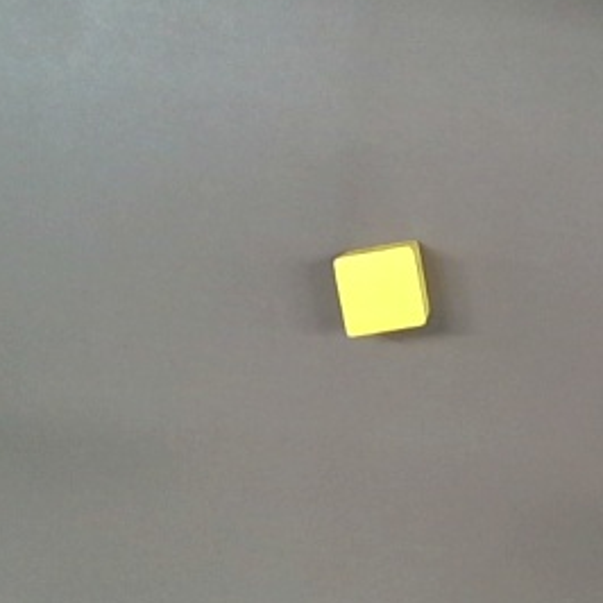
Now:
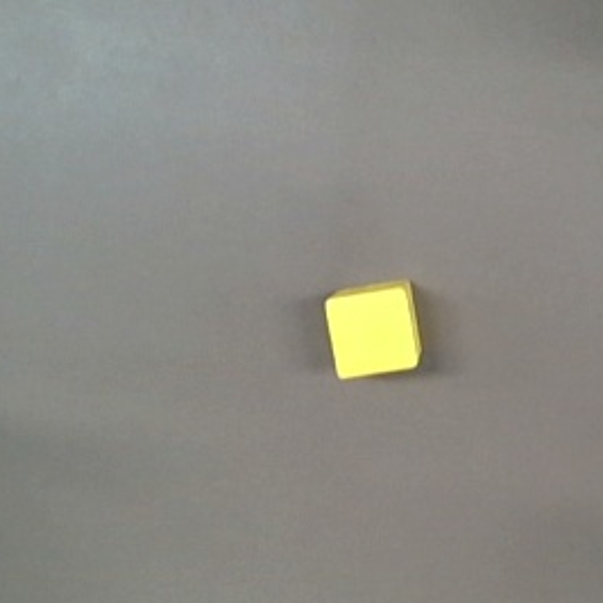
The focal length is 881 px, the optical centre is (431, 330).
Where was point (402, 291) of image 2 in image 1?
[410, 249]
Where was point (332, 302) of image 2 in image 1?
[340, 261]
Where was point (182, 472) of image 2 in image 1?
[195, 433]
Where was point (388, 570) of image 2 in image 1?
[399, 529]
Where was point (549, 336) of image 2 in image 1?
[557, 295]
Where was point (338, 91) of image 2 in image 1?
[345, 52]
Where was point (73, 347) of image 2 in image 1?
[87, 310]
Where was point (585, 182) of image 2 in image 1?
[592, 140]
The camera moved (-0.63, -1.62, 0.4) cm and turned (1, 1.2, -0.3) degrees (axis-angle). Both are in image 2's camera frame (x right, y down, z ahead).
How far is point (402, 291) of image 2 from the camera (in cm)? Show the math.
In image 1: (410, 249)
Lens distortion: small
Corrected for the turn = (410, 249) rotated by (-1, -1.2, 0.3) degrees = (392, 264)
Parallax in y = 264 - 291 = -27 px
Pixels from centre = 264 - 330 = -66 px
Depth = (focal length * move down - pixels from centre * move ahead) / parallax = (881 * (-1.62) - (-66) * 0.4) / (-27) = (-1427.22 - (-26.4)) / (-27) = -1400.82 / (-27) = 51.9 cm
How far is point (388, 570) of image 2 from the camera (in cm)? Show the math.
In image 1: (399, 529)
Lens distortion: small
Corrected for the turn = (399, 529) rotated by (-1, -1.2, 0.3) degrees = (379, 545)
Parallax in y = 545 - 570 = -25 px
Pixels from centre = 545 - 330 = 215 px
Depth = (focal length * move down - pixels from centre * move ahead) / parallax = (881 * (-1.62) - 215 * 0.4) / (-25) = (-1427.22 - 86) / (-25) = -1513.22 / (-25) = 60.5 cm
